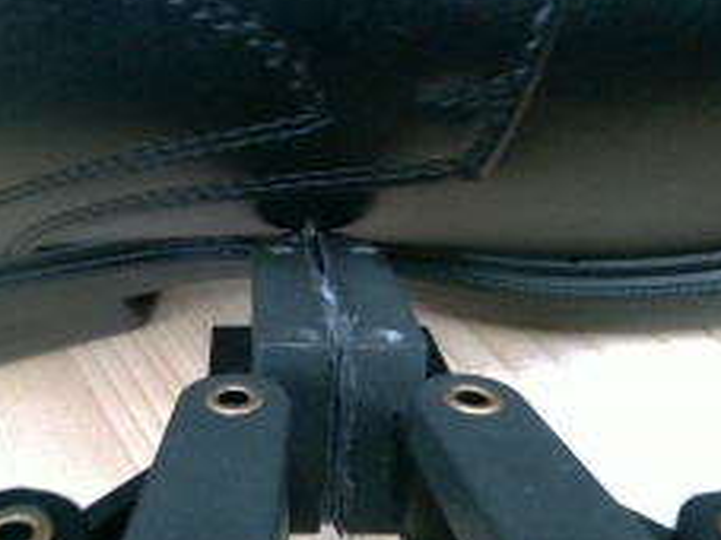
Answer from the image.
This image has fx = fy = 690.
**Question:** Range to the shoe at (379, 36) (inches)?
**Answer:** 3.0 inches

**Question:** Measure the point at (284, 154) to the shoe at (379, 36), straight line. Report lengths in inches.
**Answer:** 0.6 inches

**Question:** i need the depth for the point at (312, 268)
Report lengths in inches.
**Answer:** 3.5 inches

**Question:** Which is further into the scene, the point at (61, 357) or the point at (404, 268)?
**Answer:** the point at (61, 357)

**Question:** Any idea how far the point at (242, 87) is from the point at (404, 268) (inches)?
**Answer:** 1.5 inches

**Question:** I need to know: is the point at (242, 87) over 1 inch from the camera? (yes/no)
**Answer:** yes

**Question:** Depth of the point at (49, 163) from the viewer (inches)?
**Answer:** 3.0 inches

